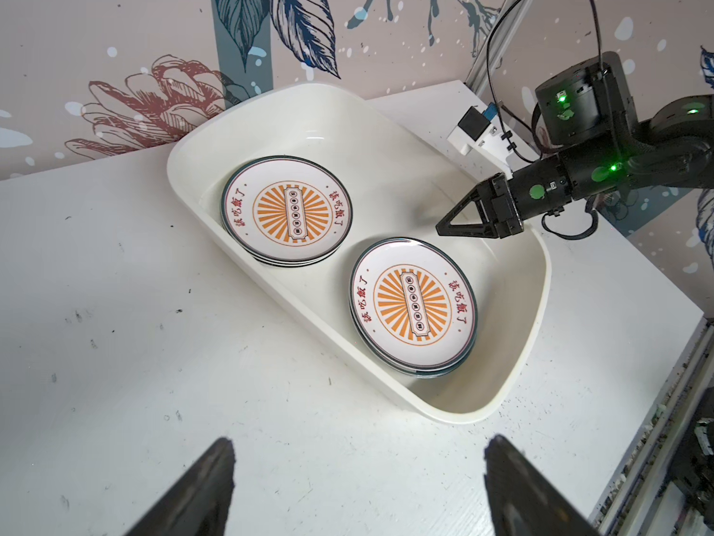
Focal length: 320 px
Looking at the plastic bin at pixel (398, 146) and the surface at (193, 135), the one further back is the plastic bin at pixel (398, 146).
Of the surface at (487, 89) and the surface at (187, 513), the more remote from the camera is the surface at (487, 89).
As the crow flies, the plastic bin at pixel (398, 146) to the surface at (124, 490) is 50.9 cm.
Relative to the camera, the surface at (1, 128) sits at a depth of 38.2 cm.
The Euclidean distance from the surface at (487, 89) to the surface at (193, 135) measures 75.7 cm.
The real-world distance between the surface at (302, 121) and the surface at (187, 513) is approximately 53.1 cm.
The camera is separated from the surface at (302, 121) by 52.3 cm.
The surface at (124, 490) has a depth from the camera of 29.1 cm.
